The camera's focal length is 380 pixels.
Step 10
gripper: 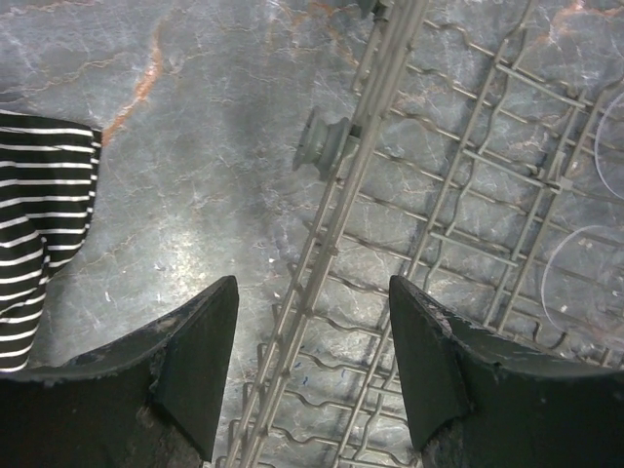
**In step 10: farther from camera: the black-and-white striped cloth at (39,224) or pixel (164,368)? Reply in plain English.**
The black-and-white striped cloth at (39,224), by depth.

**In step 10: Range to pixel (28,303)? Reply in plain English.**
The camera is 19.7 cm from pixel (28,303).

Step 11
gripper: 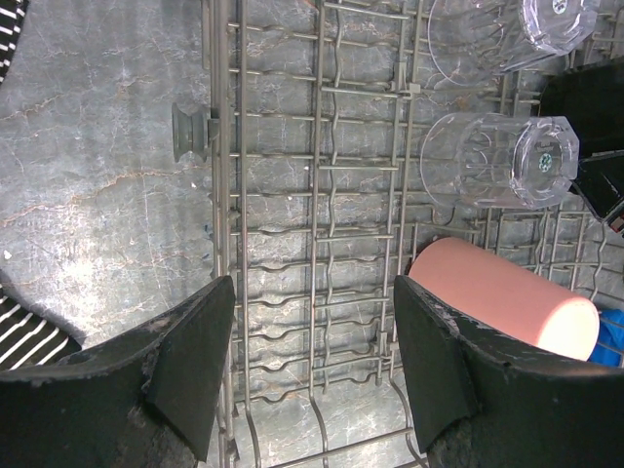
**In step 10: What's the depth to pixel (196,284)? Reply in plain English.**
I'd say 24.4 cm.

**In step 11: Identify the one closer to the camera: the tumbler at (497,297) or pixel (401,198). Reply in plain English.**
The tumbler at (497,297).

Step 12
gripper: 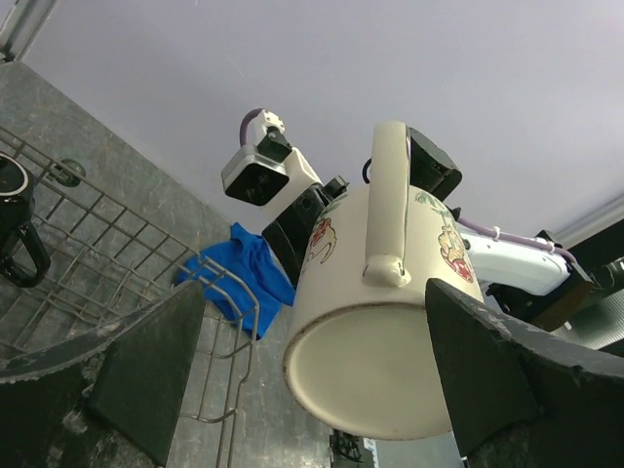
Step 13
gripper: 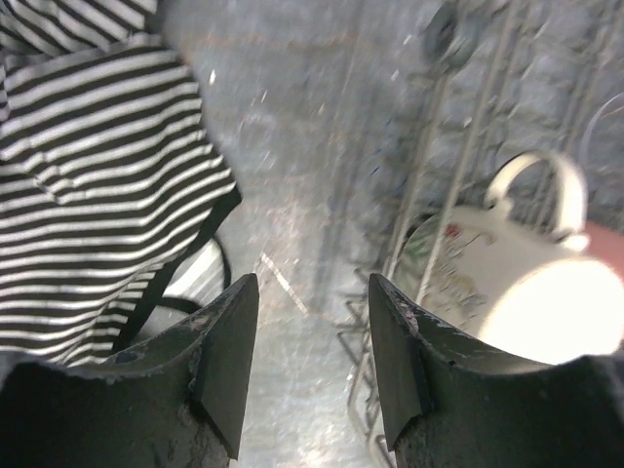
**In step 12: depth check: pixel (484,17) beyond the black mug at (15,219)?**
yes

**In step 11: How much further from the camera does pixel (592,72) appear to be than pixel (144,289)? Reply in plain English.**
Close to 4.4 cm.

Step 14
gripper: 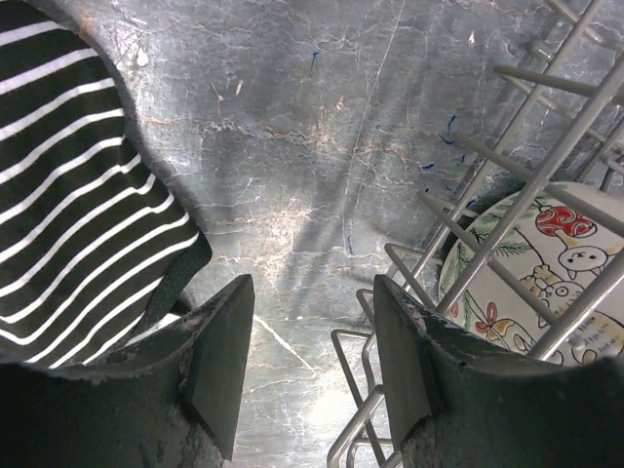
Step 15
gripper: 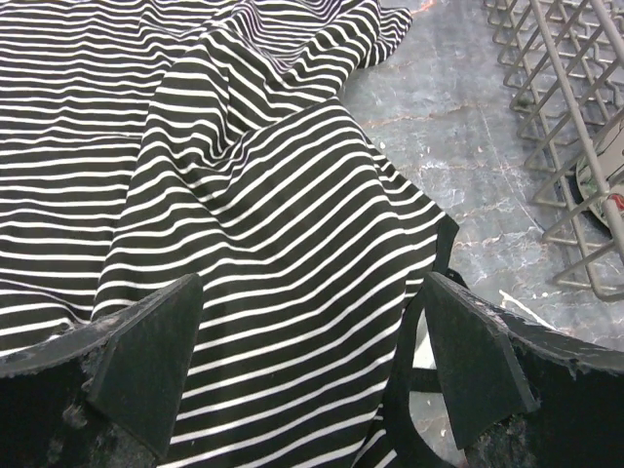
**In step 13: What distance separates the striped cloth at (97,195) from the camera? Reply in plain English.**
Looks like 20.1 cm.

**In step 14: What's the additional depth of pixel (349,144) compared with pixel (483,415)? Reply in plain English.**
Roughly 10.5 cm.

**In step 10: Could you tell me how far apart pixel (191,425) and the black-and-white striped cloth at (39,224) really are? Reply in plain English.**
17.8 cm

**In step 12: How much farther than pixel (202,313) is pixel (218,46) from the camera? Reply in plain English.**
It's 48.5 cm deeper.

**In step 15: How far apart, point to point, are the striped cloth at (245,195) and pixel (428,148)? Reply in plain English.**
It comes to 14.1 cm.

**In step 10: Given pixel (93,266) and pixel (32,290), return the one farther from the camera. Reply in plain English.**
That's pixel (93,266).

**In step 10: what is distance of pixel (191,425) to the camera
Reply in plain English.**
Maybe 9.4 cm.

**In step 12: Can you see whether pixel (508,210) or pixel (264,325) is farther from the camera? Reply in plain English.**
Pixel (508,210).

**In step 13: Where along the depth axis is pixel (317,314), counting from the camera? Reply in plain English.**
30.9 cm or so.

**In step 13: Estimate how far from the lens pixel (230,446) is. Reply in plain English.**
Roughly 10.1 cm from the viewpoint.

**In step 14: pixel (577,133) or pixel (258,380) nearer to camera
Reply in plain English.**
Going with pixel (577,133).

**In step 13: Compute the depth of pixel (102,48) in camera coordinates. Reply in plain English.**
Maybe 18.3 cm.

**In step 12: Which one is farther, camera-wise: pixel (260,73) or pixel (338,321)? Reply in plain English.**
pixel (260,73)

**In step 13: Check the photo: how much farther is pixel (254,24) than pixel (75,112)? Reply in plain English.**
My estimate is 4.4 cm.

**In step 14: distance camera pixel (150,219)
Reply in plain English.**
Approximately 14.3 cm.

